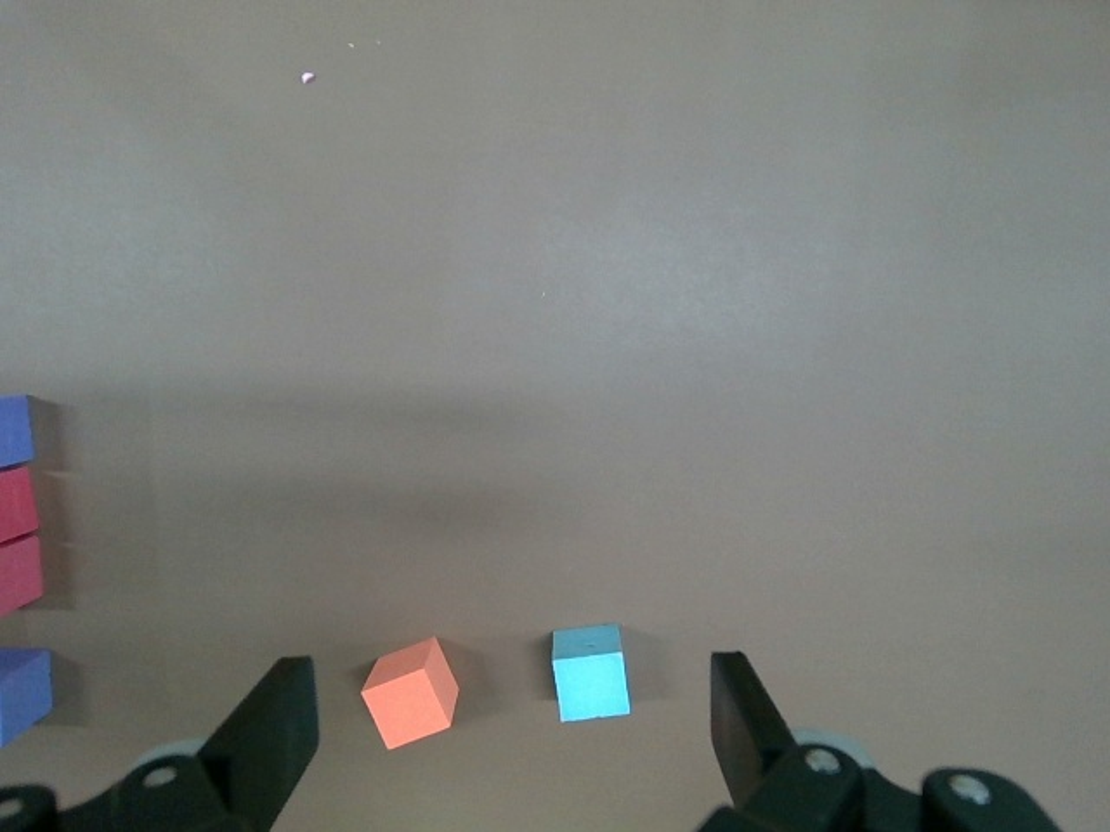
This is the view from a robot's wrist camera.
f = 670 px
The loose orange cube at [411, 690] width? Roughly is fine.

8 cm

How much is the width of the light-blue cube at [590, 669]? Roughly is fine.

6 cm

